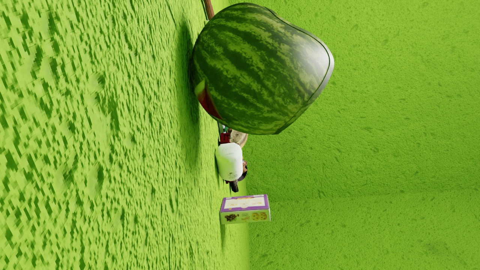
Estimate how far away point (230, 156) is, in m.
1.110
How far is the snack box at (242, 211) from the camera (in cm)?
104.0
